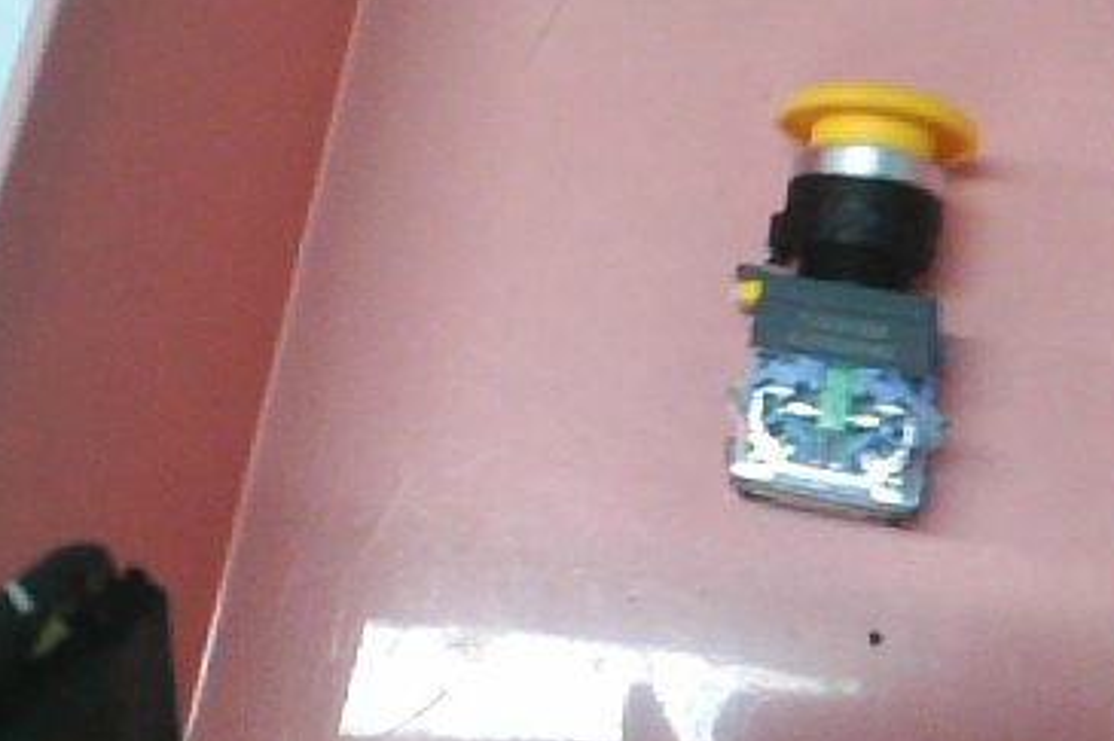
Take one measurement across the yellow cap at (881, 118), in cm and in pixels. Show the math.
Actual span ≈ 3.7 cm
Endpoints: (783, 105), (976, 132)
Span in the image = √((976 − 783)² + (132 − 105)²) = 195 px
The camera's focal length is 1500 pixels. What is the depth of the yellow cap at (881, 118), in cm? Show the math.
Distance = focal length × actual span ÷ span in the image = 1500 × 3.7 ÷ 195 = 28.5 cm
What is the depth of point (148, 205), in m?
0.268
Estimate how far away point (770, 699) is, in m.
0.281
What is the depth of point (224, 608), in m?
0.300
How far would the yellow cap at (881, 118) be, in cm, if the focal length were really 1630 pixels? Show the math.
Distance = focal length × actual span ÷ span in the image = 1630 × 3.7 ÷ 195 = 30.9 cm
